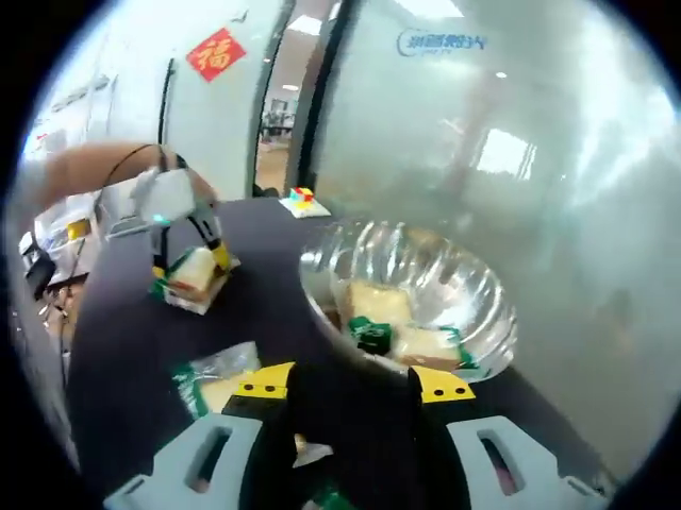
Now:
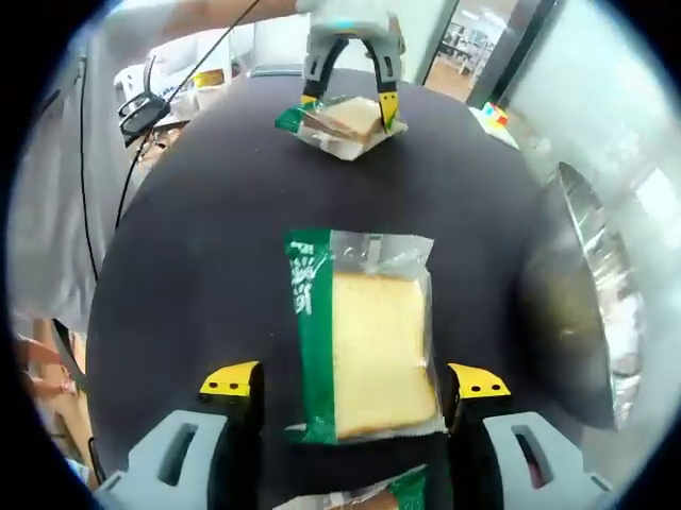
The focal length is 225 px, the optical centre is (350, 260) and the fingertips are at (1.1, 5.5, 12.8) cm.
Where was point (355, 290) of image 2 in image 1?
[217, 389]
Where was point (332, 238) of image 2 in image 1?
[194, 365]
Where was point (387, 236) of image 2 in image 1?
[226, 350]
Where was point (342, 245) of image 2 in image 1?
[201, 367]
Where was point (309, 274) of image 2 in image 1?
[189, 390]
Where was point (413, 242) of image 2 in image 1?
[242, 348]
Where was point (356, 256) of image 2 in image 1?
[211, 370]
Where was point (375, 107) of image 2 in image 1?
[210, 258]
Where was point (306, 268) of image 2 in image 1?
[187, 387]
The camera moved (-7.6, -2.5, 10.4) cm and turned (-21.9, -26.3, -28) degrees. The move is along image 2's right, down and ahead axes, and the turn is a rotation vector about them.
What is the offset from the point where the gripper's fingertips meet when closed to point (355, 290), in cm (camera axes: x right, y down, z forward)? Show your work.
In image 1: (217, 389)
Lens distortion: too large to triangulate
Estimated depth ≈ 14.1 cm
Right of the camera = (x - centre x) · depth / focal length = (355 - 350) · 14.1 / 225 = 0.3 cm
Down from the camera = (y - centre y) · depth / focal length = (290 - 260) · 14.1 / 225 = 1.9 cm
Offset = (right, down, depth) - fingertips = (0.3, 1.9, 14.1) - (1.1, 5.5, 12.8) = (-0.8, -3.6, 1.3) cm
If I closed now, would that point be between the fingertips? no
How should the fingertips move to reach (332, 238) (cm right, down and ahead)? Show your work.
In image 1: (194, 365)
Lens distortion: too large to triangulate
Estimated depth ≈ 16.4 cm
Right of the camera = (x - centre x) · depth / focal length = (332 - 350) · 16.4 / 225 = -1.3 cm
Down from the camera = (y - centre y) · depth / focal length = (238 - 260) · 16.4 / 225 = -1.6 cm
Offset = (right, down, depth) - fingertips = (-1.3, -1.6, 16.4) - (1.1, 5.5, 12.8) = (-2.4, -7.1, 3.6) cm
If I closed now, would that point be between the fingertips? no
